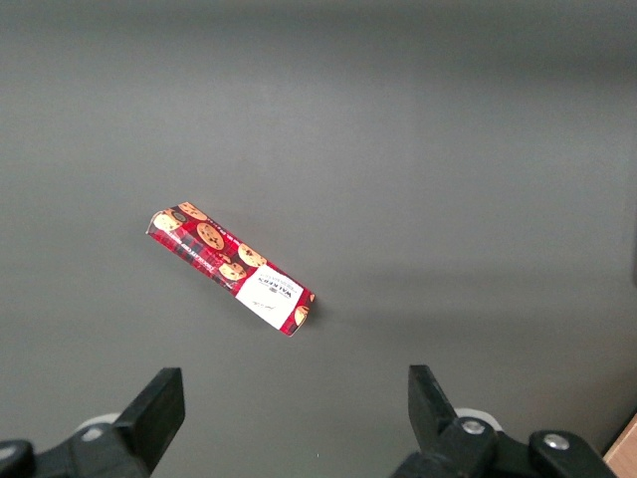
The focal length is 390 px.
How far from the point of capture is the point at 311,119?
52.5cm

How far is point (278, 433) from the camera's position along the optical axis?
0.610 metres

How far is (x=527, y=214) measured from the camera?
0.543m

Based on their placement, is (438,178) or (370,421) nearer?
(438,178)

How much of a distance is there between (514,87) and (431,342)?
1.229ft

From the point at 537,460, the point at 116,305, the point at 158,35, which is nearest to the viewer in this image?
the point at 537,460

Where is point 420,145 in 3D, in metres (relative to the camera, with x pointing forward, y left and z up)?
(0.529, -0.136, 0.135)

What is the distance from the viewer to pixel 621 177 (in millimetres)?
536

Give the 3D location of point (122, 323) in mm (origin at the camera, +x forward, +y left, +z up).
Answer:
(573, 296, -118)

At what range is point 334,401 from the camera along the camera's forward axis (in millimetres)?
599

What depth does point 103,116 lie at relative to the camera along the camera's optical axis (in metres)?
0.526

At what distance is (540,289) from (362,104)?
0.370 meters

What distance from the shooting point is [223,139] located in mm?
530

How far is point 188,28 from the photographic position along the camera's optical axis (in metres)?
0.507

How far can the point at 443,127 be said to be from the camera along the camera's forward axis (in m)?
0.524

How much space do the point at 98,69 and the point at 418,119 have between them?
17.23 inches

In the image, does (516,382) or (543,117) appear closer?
(543,117)

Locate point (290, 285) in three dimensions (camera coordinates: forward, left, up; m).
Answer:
(0.518, 0.042, -0.055)

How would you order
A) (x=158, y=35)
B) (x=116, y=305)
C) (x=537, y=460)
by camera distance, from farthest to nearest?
(x=116, y=305) → (x=158, y=35) → (x=537, y=460)

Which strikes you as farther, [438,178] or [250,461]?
[250,461]

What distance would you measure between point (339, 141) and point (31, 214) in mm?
451

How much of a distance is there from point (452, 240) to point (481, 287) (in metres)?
0.083

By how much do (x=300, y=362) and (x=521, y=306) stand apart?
0.339 m
